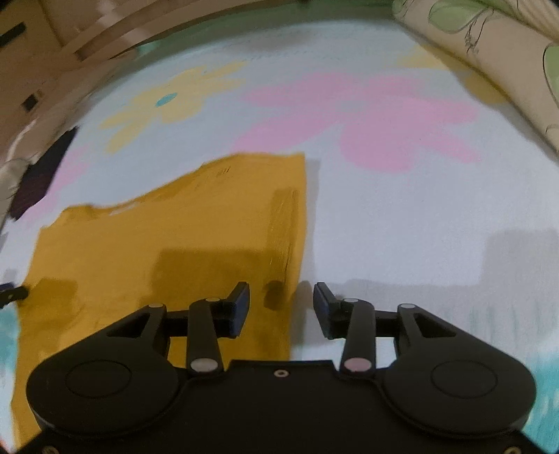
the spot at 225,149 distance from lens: 29.9 centimeters
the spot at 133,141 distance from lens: 37.7 centimeters
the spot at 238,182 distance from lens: 24.7 centimeters
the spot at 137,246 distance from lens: 24.2 centimeters
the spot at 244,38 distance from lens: 54.0 centimeters
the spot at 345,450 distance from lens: 3.2 centimeters
